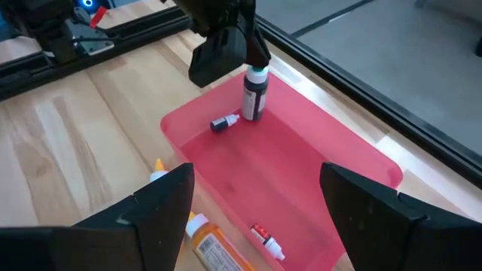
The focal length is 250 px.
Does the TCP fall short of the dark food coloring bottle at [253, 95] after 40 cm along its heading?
no
